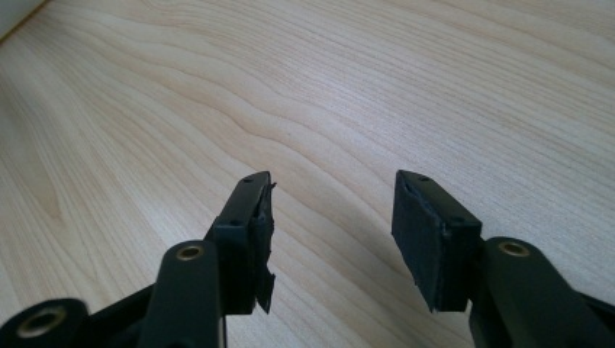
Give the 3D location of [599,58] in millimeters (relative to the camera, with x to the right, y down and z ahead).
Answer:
(130, -51, 139)

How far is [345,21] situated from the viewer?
0.183 meters

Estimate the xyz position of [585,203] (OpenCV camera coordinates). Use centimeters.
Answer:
(10.7, 1.1, 12.0)

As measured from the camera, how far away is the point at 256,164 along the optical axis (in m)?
0.161

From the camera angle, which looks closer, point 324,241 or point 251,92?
point 324,241

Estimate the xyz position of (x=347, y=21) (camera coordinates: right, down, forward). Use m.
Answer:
(0.024, -0.090, 0.183)

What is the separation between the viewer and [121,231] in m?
0.165

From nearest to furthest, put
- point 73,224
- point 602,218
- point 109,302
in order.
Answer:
point 602,218, point 109,302, point 73,224

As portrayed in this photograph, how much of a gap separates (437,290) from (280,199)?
3.51 inches

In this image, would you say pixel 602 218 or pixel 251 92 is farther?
pixel 251 92

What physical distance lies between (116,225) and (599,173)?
222mm

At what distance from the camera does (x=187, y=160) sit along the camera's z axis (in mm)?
172

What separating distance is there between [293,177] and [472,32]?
117 millimetres

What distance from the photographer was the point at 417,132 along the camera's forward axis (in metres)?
0.147

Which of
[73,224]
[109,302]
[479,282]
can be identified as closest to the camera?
[479,282]

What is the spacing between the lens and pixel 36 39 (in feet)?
0.857

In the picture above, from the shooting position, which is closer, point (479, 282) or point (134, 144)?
point (479, 282)

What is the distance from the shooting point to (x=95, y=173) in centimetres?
18.6

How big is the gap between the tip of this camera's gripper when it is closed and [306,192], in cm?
3.8

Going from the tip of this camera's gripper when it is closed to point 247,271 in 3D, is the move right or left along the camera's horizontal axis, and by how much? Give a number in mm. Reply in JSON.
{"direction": "left", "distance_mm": 23}

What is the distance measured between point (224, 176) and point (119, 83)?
0.378 ft

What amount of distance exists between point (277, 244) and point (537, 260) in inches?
3.94

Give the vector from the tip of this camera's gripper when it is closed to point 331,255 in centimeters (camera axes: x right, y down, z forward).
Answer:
(0.2, 2.7, 2.3)

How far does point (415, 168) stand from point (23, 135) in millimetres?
257

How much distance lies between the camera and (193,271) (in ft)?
0.206

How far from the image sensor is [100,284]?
0.156 metres

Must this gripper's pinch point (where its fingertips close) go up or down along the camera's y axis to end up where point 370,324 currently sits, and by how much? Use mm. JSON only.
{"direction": "down", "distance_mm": 50}
